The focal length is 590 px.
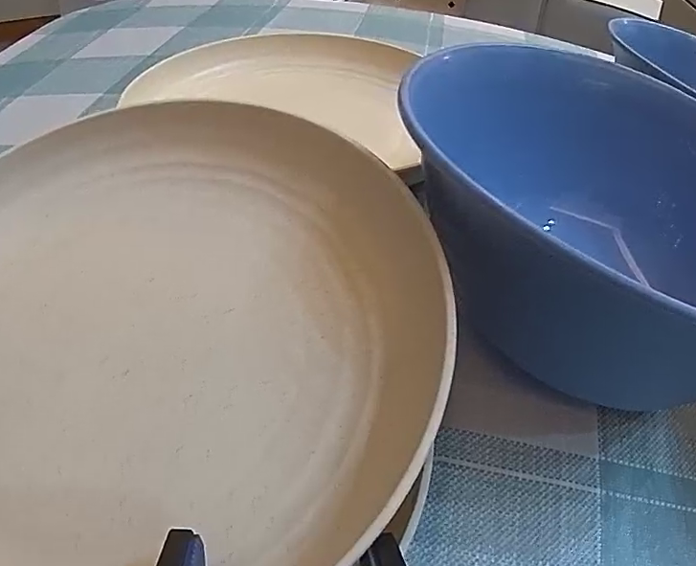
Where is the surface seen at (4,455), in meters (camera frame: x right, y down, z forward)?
(-0.101, 0.047, 0.146)

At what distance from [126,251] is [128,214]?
1.6 centimetres

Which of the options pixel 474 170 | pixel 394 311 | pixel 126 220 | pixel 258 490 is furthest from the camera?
pixel 474 170

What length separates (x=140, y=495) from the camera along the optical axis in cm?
14.1

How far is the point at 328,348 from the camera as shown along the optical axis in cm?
16.6

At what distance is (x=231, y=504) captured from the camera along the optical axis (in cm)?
13.9

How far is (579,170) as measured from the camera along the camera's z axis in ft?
0.806

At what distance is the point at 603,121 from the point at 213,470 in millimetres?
216

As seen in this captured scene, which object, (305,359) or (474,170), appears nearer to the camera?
(305,359)

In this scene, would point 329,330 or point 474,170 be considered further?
point 474,170

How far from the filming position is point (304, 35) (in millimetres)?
384

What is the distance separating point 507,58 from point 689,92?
0.302 feet

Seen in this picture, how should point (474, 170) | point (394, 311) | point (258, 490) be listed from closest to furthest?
point (258, 490), point (394, 311), point (474, 170)

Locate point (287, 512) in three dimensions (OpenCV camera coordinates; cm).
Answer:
(-1.4, 5.6, 13.4)

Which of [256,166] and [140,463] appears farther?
[256,166]

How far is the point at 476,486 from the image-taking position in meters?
0.174

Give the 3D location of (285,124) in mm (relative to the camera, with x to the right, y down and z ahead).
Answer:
(-20, -55, 197)

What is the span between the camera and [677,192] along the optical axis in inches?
9.04

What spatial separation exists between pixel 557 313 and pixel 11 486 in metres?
0.158

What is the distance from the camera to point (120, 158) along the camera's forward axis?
20.8 cm

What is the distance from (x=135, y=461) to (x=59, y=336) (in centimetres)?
5.4

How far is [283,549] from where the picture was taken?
0.127 metres

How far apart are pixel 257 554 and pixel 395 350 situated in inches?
2.52
